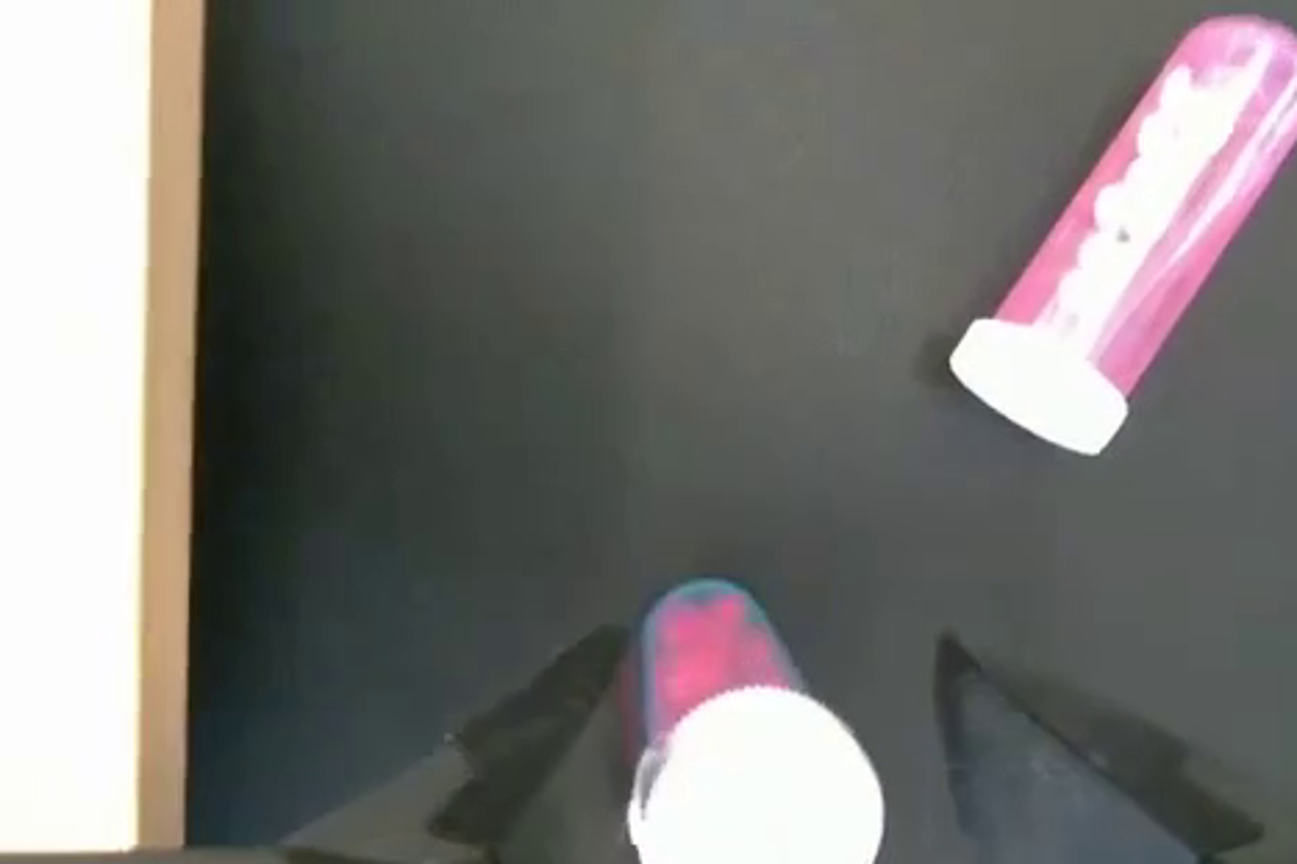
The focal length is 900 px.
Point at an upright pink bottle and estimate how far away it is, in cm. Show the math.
Position in the image: (742, 779)
Edges: (630, 843), (820, 703)
Span in the image = √((820 - 630)² + (843 - 703)²) = 236 px
Actual span ≈ 2.5 cm
Depth = focal length × actual span / span in the image = 900 × 2.5 / 236 = 9.5 cm
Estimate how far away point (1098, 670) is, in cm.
16.5
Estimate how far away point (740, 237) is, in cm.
14.6
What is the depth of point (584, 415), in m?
0.149
